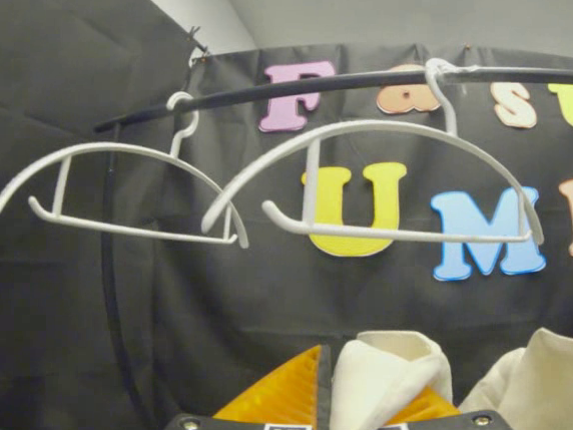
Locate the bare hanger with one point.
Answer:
[385, 178]

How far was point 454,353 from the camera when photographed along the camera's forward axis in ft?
2.414

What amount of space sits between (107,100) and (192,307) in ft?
2.697

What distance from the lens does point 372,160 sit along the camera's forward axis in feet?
3.386

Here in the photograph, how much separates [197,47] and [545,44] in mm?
2756

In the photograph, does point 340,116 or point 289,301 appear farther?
point 340,116

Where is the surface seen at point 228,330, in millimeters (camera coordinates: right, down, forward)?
(-186, 404, 925)

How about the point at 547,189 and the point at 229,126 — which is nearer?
the point at 547,189

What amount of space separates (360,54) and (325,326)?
3.762 ft

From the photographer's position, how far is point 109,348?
798 millimetres

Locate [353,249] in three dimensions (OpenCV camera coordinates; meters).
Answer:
(0.186, 0.112, 0.892)

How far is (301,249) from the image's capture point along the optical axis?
0.939 m

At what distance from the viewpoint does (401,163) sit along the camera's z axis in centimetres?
98.3

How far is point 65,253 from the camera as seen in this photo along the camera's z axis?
2.423 feet

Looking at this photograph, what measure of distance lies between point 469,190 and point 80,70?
132.5cm

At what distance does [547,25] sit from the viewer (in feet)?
4.779

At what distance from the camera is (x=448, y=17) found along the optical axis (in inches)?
75.09
